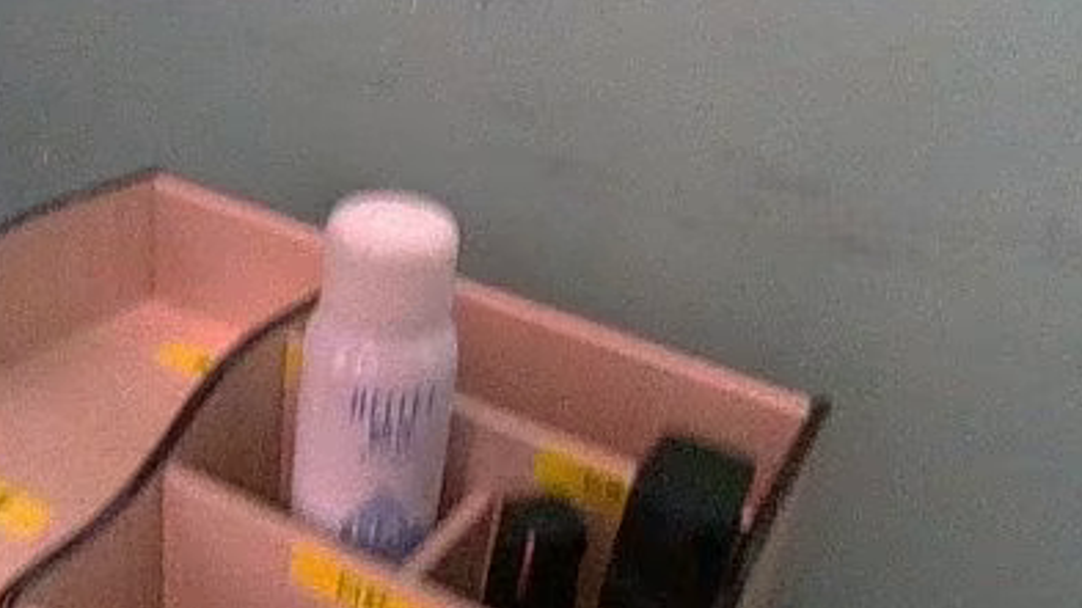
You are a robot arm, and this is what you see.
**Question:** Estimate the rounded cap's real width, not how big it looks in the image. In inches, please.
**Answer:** 1.3

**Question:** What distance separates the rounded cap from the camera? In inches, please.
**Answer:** 10.9

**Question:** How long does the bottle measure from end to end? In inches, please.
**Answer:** 4.0

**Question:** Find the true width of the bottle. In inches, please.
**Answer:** 1.6

